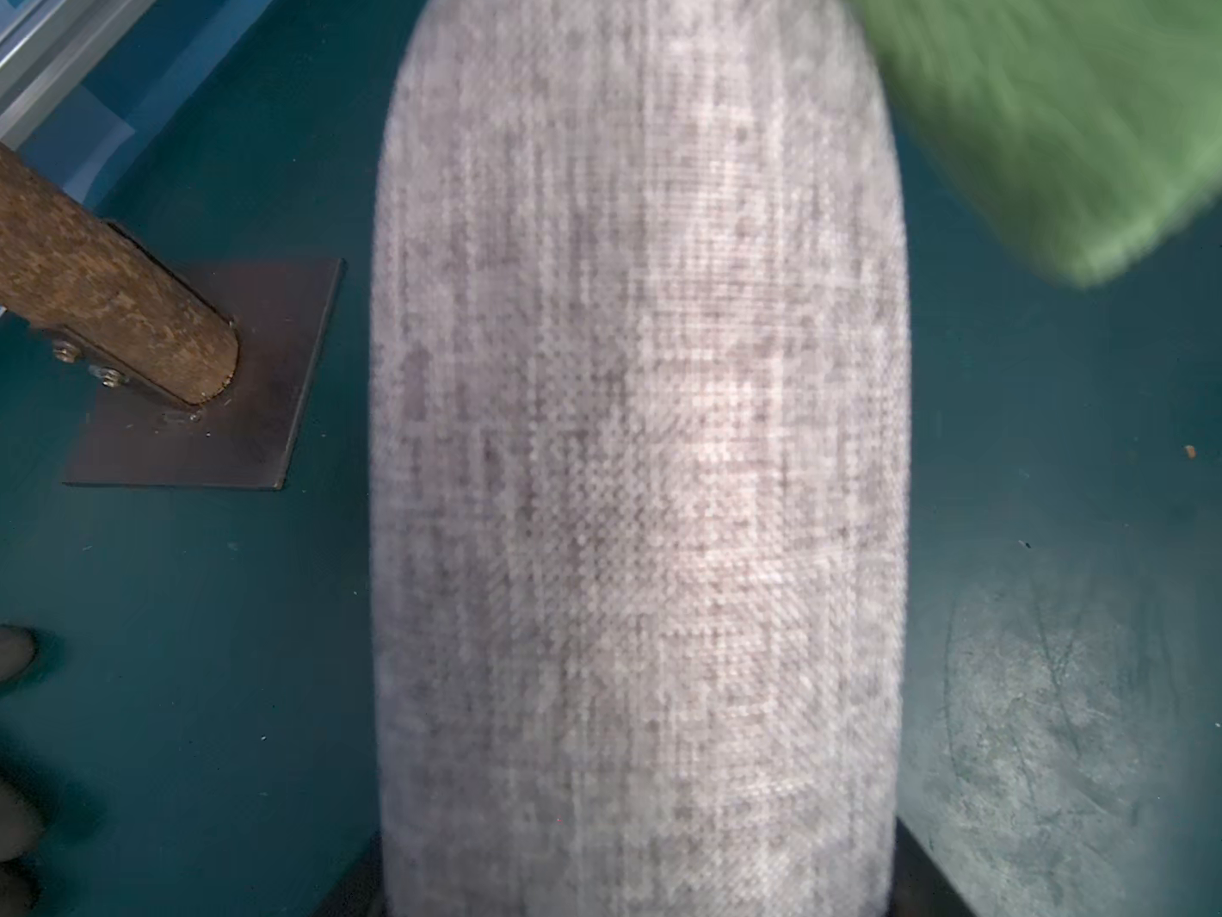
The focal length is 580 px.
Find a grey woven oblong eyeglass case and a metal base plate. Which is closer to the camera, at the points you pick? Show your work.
Grey woven oblong eyeglass case: pixel (640, 254), depth ≈ 5.0 cm
Metal base plate: pixel (222, 443), depth ≈ 31.6 cm
Compare the depths: 5.0 < 31.6
Closer: grey woven oblong eyeglass case
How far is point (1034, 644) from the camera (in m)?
0.23
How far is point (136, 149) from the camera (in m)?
0.41
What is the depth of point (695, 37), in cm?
5.2
